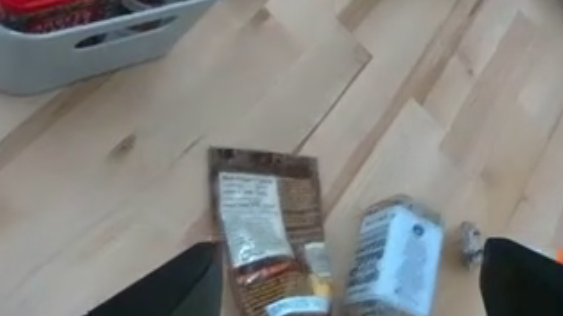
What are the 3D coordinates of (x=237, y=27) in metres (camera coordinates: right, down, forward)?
(-0.031, -0.091, 0.410)

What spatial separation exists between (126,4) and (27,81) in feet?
0.22

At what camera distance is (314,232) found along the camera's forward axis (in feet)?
1.22

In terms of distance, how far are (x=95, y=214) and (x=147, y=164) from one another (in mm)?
43

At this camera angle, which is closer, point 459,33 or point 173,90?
point 173,90

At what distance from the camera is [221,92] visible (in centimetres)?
38.8

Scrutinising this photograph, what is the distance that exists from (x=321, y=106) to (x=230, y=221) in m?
0.12

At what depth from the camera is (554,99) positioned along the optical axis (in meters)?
0.56

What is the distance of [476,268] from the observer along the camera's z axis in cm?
44.1

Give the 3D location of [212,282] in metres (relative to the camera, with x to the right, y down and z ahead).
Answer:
(-0.011, 0.020, 0.096)

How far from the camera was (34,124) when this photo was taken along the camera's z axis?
1.068 feet

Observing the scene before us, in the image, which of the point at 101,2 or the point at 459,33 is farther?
the point at 459,33

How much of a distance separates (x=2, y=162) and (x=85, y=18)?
9.0 centimetres

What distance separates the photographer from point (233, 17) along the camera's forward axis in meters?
0.41

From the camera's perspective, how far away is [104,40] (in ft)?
0.98

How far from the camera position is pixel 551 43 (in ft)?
1.93

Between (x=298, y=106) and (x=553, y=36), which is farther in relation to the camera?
(x=553, y=36)

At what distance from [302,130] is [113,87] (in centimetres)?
13.0

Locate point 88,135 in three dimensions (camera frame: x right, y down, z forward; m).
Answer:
(-0.110, -0.013, 0.337)

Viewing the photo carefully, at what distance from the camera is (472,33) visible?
0.53 m

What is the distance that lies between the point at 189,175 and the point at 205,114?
0.04 meters

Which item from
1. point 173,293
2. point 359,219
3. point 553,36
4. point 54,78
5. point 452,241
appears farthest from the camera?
point 553,36

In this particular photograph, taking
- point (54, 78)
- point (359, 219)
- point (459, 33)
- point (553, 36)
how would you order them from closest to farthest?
point (54, 78) < point (359, 219) < point (459, 33) < point (553, 36)
